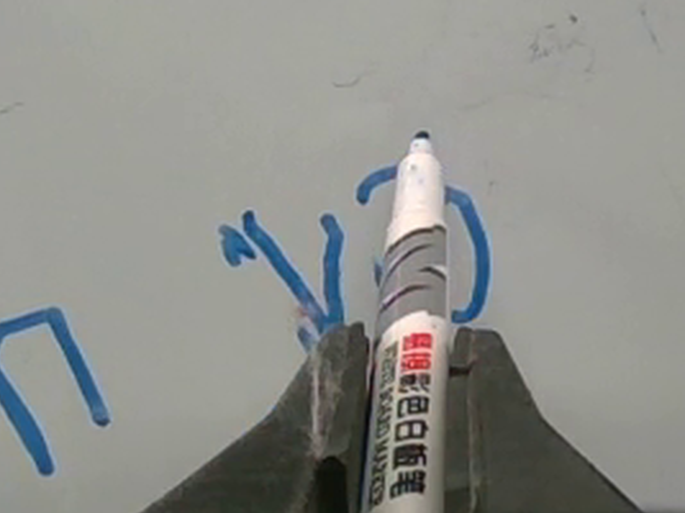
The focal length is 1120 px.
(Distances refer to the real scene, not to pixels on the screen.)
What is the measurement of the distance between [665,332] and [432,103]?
0.068m

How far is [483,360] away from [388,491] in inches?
1.21

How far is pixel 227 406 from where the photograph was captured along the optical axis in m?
0.219

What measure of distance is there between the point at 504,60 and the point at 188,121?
0.190 feet

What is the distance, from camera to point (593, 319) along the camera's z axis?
219mm

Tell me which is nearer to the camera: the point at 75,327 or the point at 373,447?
the point at 373,447

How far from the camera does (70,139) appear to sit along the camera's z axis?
19.9 centimetres

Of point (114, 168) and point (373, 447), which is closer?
point (373, 447)

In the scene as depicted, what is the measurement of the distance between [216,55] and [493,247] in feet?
0.207

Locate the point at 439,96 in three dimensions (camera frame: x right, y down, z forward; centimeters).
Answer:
(1.8, -3.0, 20.3)

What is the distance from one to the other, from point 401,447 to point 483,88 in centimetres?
11.3

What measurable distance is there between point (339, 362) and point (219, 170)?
84 mm

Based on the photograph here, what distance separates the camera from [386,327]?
0.144m

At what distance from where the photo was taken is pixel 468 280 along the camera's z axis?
8.46 inches

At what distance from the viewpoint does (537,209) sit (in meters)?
0.212

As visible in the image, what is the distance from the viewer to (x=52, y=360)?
0.212m

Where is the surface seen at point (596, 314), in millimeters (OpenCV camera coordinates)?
(51, 12, 219)

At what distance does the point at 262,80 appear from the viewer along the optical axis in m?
0.200

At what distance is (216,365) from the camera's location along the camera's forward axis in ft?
0.707

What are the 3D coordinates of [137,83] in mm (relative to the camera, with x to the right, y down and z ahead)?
(-35, -30, 197)
